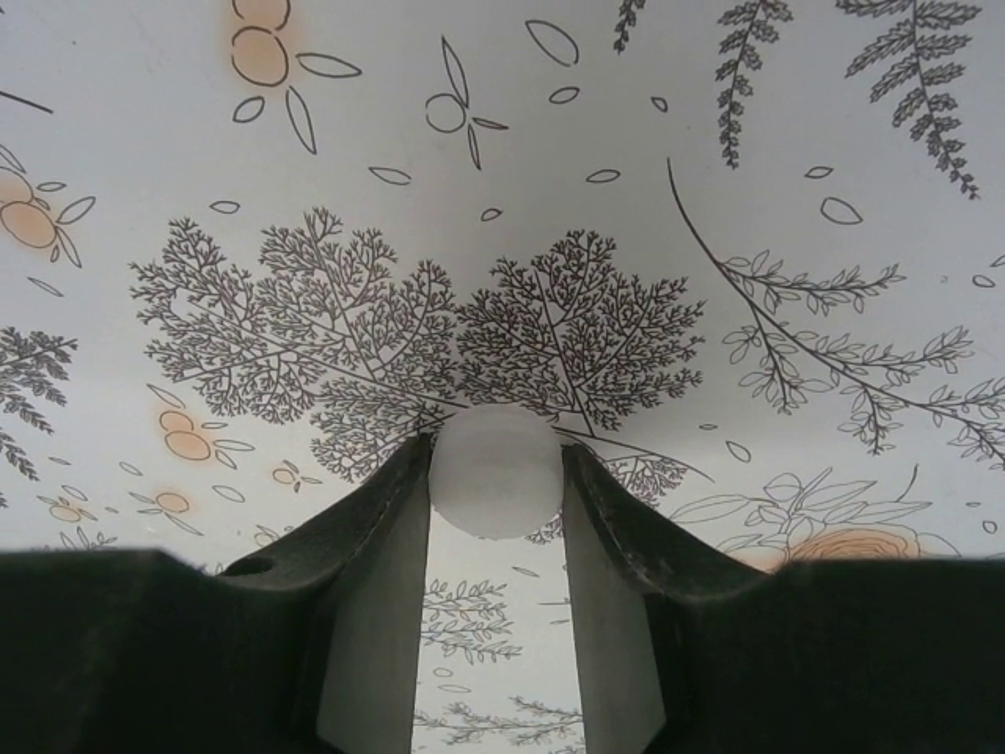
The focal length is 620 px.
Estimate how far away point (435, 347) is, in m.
0.133
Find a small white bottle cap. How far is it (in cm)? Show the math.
Location: (497, 483)
Opposite edges: (496, 404), (496, 538)
Apparent size = 538 - 404 = 134 px
True size ≈ 3.2 cm
Distance from the camera = focal length × true size / apparent size = 620 × 3.2 / 134 = 14.8 cm
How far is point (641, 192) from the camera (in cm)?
11.1
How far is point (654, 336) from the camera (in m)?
0.129
